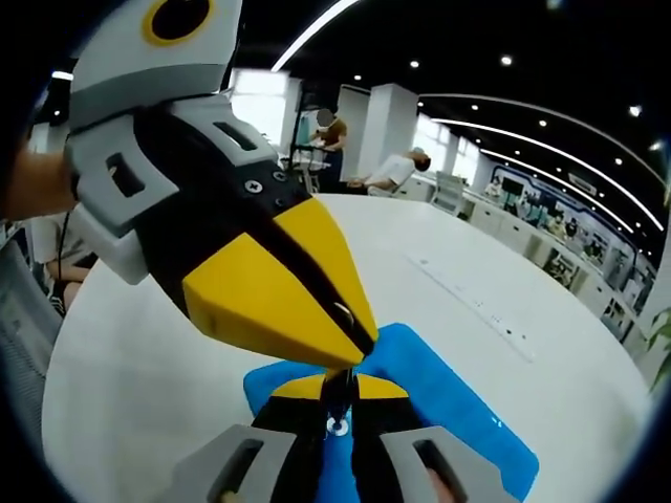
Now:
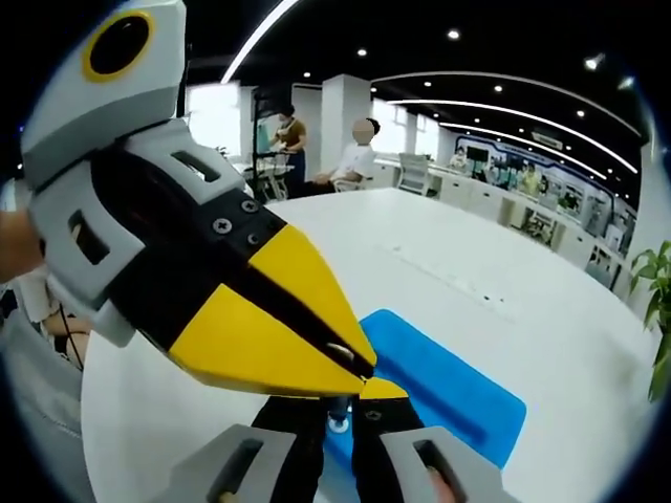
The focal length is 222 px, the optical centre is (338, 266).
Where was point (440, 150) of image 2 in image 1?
[477, 176]
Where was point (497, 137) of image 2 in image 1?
[534, 173]
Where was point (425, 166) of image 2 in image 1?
[460, 189]
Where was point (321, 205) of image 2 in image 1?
[353, 204]
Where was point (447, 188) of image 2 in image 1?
[478, 214]
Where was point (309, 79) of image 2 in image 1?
[359, 82]
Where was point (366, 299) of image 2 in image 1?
[382, 307]
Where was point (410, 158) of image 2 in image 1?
[446, 178]
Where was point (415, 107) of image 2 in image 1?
[459, 129]
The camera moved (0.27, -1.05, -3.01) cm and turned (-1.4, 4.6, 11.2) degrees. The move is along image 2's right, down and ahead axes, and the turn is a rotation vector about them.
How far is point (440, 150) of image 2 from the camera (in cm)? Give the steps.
Same point in image 1: (477, 176)
Lens distortion: too large to triangulate
Estimated depth ≈ 487.3 cm
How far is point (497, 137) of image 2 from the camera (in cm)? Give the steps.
Same point in image 1: (534, 173)
Lens distortion: too large to triangulate
Estimated depth ≈ 375.1 cm
